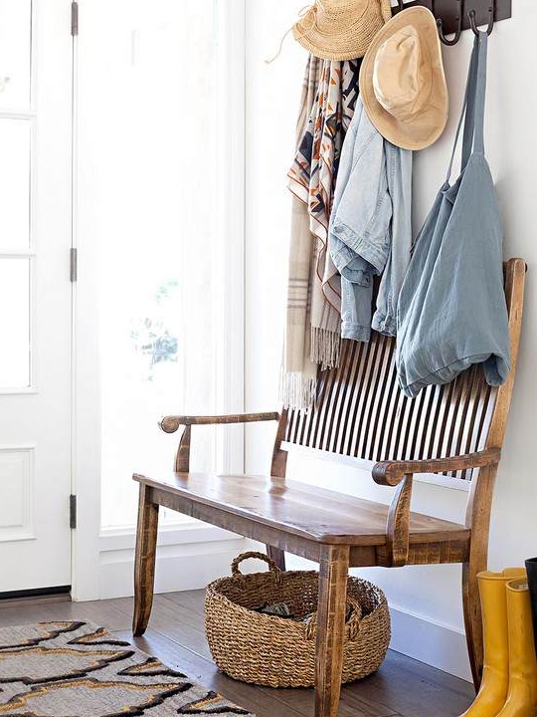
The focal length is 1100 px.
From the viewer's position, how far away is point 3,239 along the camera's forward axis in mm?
3600

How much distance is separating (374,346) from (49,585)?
4.70 feet

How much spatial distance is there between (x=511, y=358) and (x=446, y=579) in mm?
691

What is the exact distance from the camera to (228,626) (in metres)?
2.82

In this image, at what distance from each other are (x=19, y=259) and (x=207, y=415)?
2.70ft

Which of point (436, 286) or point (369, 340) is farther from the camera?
point (369, 340)

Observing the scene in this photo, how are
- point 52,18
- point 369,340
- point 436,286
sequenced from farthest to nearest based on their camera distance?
1. point 52,18
2. point 369,340
3. point 436,286

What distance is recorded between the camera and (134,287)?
150 inches

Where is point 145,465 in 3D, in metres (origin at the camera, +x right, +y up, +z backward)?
(-0.43, -0.37, -3.84)

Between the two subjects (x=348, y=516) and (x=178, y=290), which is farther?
(x=178, y=290)

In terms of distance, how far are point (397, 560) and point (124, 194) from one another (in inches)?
73.5

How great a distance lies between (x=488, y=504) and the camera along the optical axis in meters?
2.54

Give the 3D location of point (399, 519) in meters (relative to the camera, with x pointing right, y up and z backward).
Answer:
(0.28, -0.35, -2.38)

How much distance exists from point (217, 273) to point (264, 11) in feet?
3.03

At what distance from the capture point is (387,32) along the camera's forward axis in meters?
2.89

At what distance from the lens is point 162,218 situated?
3826 mm

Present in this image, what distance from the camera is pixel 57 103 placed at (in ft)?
11.9

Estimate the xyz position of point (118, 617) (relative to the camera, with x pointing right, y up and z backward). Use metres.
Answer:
(-0.46, -0.79, -3.41)

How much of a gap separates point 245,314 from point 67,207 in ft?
2.38

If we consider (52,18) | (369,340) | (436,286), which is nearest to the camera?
(436,286)

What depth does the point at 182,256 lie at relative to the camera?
386 cm

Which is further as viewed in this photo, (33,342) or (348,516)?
(33,342)

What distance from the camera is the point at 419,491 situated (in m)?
3.00
